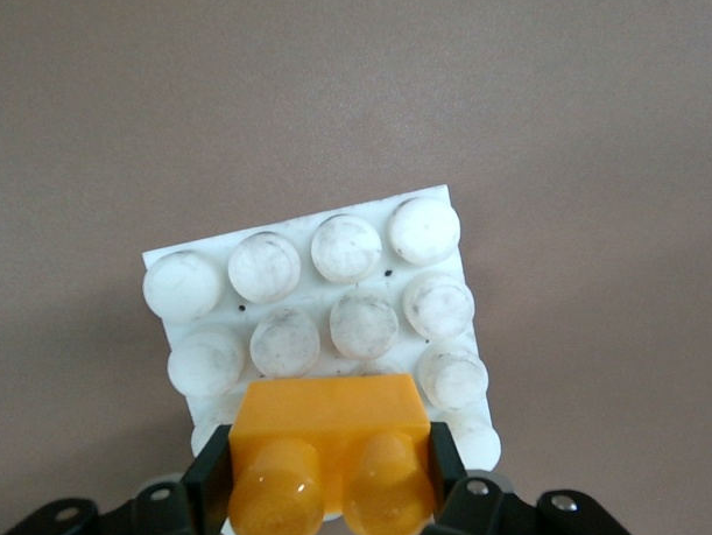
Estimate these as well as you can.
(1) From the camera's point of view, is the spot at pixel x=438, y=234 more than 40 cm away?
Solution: No.
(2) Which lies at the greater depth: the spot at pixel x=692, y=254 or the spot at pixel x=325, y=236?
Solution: spot at pixel x=692, y=254
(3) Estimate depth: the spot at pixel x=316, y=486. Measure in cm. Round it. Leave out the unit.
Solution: 12
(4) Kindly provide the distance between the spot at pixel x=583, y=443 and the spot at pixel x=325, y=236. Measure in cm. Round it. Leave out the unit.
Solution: 16
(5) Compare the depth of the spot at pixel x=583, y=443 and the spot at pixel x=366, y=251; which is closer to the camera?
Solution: spot at pixel x=366, y=251
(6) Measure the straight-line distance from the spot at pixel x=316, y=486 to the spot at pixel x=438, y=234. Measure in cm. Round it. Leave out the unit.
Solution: 10
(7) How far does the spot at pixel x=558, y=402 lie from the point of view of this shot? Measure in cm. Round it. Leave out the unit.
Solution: 21
